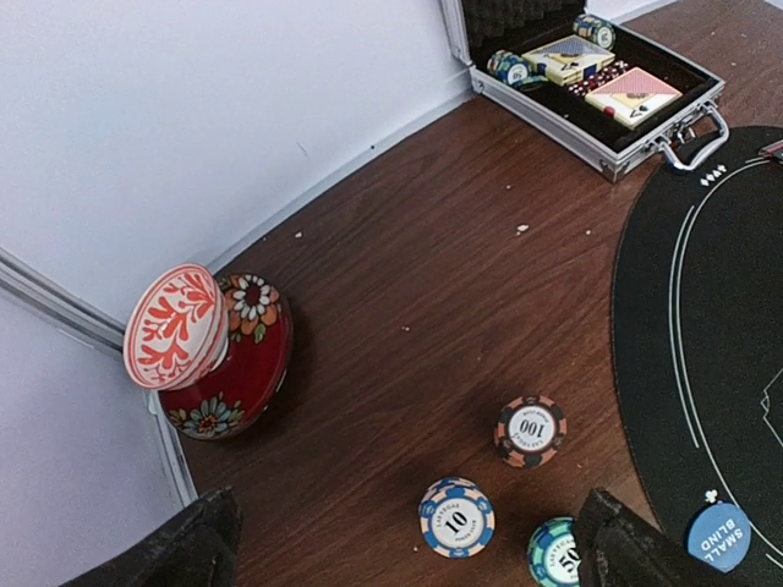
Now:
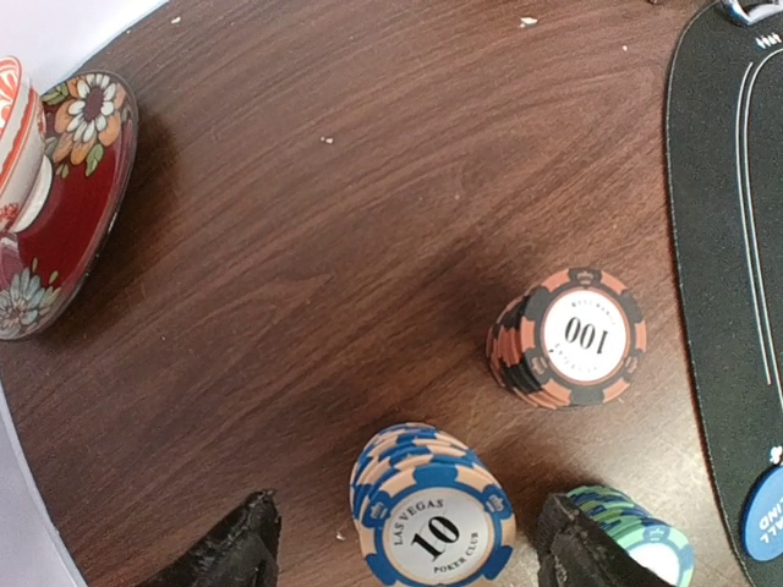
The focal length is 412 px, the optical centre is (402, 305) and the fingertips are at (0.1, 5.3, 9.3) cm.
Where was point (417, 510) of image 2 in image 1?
[447, 509]
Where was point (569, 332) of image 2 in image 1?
[522, 427]
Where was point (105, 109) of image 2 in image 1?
[263, 300]
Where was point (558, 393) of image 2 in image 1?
[517, 457]
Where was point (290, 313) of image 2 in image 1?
[390, 427]
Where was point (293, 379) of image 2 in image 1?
[392, 461]
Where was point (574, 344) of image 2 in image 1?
[525, 432]
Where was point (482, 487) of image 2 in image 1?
[476, 497]
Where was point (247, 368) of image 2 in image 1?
[367, 456]
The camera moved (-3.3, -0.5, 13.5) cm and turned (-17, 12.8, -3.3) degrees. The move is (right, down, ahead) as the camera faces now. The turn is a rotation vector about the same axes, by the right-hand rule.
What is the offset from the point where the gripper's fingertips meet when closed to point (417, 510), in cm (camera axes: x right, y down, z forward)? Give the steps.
Match in image 1: (447, 509)
Lens distortion: too large to triangulate
Depth by eye ≈ 9.4 cm
Right of the camera ≈ 0.4 cm
Down from the camera ≈ 5.1 cm
From the fingertips = (right, down, depth) − fingertips = (0.4, 5.1, 9.4) − (0.1, 5.3, 9.3) = (0.3, -0.2, 0.1) cm
If I closed now, would that point be between the fingertips? yes
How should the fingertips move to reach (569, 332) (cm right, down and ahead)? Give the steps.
Match in image 1: (522, 427)
Lens distortion: small
Without the rotation = (522, 427) rotated by (17, -12.8, 3.3) degrees = (420, 303)
Disparity in x = 420 − 569 = -149 px
Pixels from centre = 420 − 402 = 18 px
Depth = (focal length × move right − pixels from centre × move ahead) / disparity = (412 × (-3.3) − 18 × 13.5) / (-149) = (-1359.6 − 243) / (-149) = -1602.6 / (-149) = 10.8 cm
Right of the camera ≈ 4.6 cm
Down from the camera ≈ 0.7 cm
From the fingertips = (right, down, depth) − fingertips = (4.6, 0.7, 10.8) − (0.1, 5.3, 9.3) = (4.5, -4.6, 1.5) cm
If I closed now, would that point be between the fingertips? no
